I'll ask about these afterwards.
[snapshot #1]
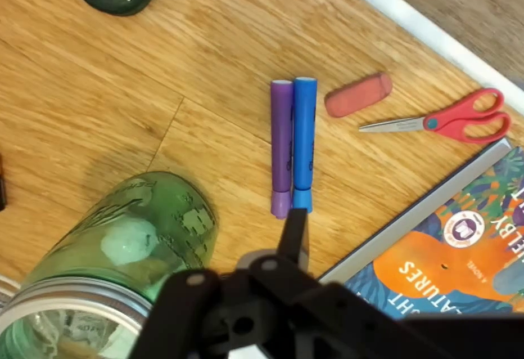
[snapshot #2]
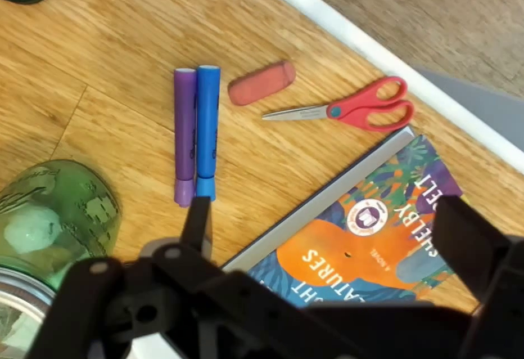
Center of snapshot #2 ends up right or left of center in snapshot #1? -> right
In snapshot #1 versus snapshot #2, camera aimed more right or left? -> left
